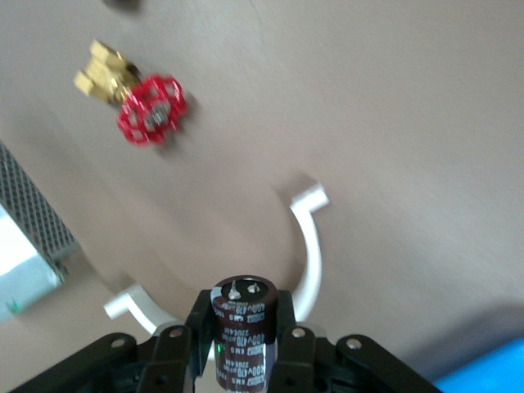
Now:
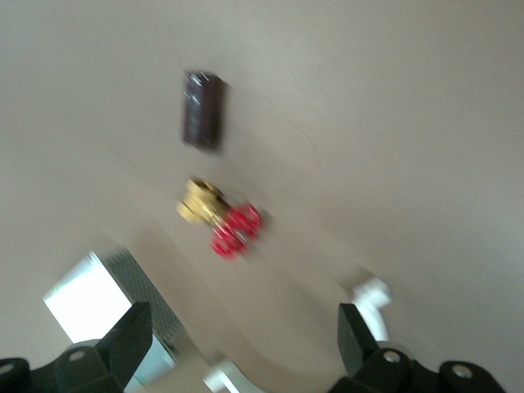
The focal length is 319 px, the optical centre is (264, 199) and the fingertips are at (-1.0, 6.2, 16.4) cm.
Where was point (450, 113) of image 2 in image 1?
out of view
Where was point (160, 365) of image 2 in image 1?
[39, 283]
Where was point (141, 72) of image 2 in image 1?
out of view
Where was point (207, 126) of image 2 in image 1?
out of view
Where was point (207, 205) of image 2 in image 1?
[115, 74]
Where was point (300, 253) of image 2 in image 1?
[230, 150]
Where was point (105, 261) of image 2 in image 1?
out of view
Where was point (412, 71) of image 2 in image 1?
out of view
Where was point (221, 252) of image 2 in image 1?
[129, 136]
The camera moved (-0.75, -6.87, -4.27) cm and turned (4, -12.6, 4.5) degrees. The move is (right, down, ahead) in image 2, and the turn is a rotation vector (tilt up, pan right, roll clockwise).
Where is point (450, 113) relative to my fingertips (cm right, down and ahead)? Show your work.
Same point in image 1: out of view, so can't triangulate
Depth by eye ≈ 23.9 cm
Right of the camera ≈ 14.1 cm
Down from the camera ≈ -6.6 cm
From the fingertips = (right, down, depth) - fingertips = (14.1, -6.6, 23.9) - (-1.0, 6.2, 16.4) = (15.1, -12.8, 7.5) cm
Between the fingers? no
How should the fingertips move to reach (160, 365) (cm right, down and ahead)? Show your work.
Same point in image 1: (39, 283)
Lens distortion: small
Without the rotation = (39, 283) rotated by (-4, 12.6, -4.5) degrees = (135, 309)
Parallax in y = 309 - 365 = -56 px
Pixels from centre = 309 - 199 = 110 px
Depth = (focal length · move down - pixels from centre · move ahead) / parallax = (319 · (-6.87) - 110 · (-4.27)) / (-56) = (-2191.53 - (-469.7)) / (-56) = -1721.83 / (-56) = 30.7 cm
Right of the camera ≈ -10.1 cm
Down from the camera ≈ 16.2 cm
From the fingertips = (right, down, depth) - fingertips = (-10.1, 16.2, 30.7) - (-1.0, 6.2, 16.4) = (-9.1, 10.0, 14.3) cm
Between the fingers? no
